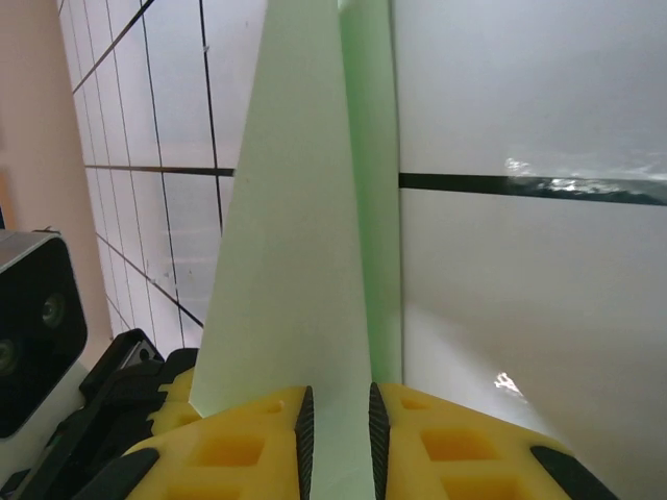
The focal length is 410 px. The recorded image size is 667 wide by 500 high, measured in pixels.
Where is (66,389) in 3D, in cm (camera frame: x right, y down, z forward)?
(-9.5, 4.8, 14.4)

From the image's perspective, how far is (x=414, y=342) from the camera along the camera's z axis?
0.378 feet

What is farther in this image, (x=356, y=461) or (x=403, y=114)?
(x=356, y=461)

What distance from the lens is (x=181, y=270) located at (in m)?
0.286

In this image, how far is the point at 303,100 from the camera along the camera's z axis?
0.094 m

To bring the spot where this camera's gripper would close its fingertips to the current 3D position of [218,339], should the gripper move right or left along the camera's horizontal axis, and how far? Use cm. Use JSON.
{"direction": "left", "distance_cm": 2.9}

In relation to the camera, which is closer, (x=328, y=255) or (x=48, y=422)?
(x=328, y=255)

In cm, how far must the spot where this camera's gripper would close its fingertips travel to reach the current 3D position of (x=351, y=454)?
4.1

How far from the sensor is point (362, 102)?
0.349ft

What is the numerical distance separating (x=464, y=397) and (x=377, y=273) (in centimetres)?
3.9

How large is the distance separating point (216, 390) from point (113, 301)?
586mm

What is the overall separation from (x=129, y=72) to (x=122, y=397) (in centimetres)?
26.8

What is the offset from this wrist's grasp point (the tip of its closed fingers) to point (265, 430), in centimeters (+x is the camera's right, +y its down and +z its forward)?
(-1.4, -0.5, -2.4)

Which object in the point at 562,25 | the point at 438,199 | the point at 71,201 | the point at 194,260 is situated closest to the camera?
the point at 562,25

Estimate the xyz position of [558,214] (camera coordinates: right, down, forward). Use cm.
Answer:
(4.3, -0.8, 7.8)

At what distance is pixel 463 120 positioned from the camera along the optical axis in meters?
0.091

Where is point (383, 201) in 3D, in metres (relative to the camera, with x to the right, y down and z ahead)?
(0.013, -0.014, 0.108)

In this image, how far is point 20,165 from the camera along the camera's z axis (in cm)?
59.0

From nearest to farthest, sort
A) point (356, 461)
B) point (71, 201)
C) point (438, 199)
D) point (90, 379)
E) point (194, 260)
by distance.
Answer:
point (438, 199) < point (356, 461) < point (90, 379) < point (194, 260) < point (71, 201)

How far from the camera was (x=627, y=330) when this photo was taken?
2.83 inches

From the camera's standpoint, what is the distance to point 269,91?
0.090 metres

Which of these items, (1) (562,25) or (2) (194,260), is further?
(2) (194,260)

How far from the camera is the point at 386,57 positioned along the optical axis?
10.2 cm

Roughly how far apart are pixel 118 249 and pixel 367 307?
0.451 meters

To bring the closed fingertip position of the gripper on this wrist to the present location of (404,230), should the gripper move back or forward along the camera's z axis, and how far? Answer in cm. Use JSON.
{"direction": "forward", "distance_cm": 1.8}

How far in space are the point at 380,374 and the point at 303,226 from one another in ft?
0.171

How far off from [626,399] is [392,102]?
81 millimetres
